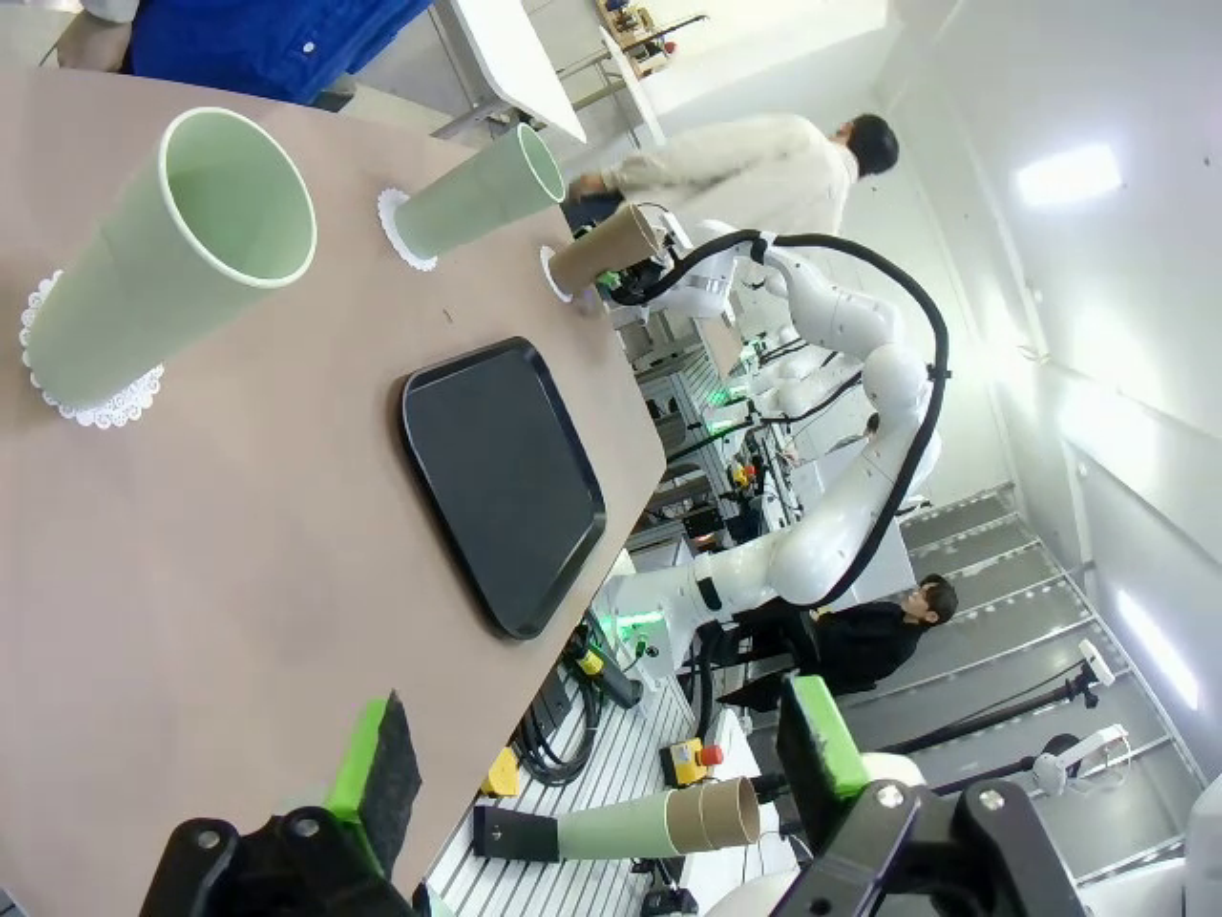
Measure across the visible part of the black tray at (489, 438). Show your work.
True size ≈ 25.8 cm
Edge pixels: (454, 361), (562, 597)
Size in the image = sqrt((562 - 454)^2 + (597 - 361)^2) = 260 px
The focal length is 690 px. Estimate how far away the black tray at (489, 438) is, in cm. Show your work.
Distance = focal length * true size / size in the image = 690 * 25.8 / 260 = 68.5 cm
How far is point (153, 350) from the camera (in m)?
0.253
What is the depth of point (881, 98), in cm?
429.4
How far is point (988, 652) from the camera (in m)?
3.960
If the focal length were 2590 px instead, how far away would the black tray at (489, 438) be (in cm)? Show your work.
Distance = focal length * true size / size in the image = 2590 * 25.8 / 260 = 257.0 cm
